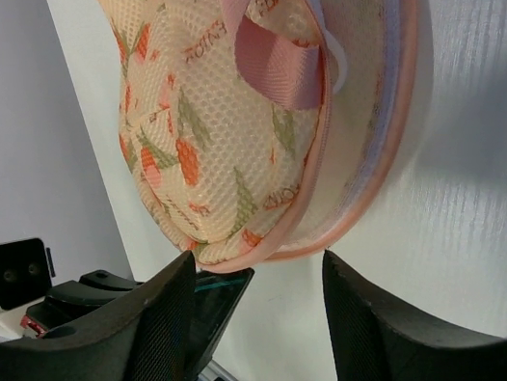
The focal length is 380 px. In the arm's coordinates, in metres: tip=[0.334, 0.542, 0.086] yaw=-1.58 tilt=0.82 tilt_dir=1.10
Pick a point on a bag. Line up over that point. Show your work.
Bag: at (236, 117)
Where the gripper would land: (269, 248)
Gap right in the picture ≈ -0.017 m
Gap up in the picture ≈ 0.051 m
Picture right, in the arm's axes = (cos(yaw), sin(yaw)) = (cos(-1.58), sin(-1.58)) = (-0.009, -1.000)
Picture up, in the arm's axes = (-sin(yaw), cos(yaw)) = (1.000, -0.009)
Move = gap right × picture right + gap up × picture up = -0.017 × (-0.009, -1.000) + 0.051 × (1.000, -0.009) = (0.051, 0.017) m
Goal = tip + move = (0.334, 0.542) + (0.051, 0.017) = (0.385, 0.559) m
Distance to move = √(0.051² + 0.017²) = 0.054 m
Lined up before the move (within 0.02 m)? 0.054 ≥ 0.02, so no
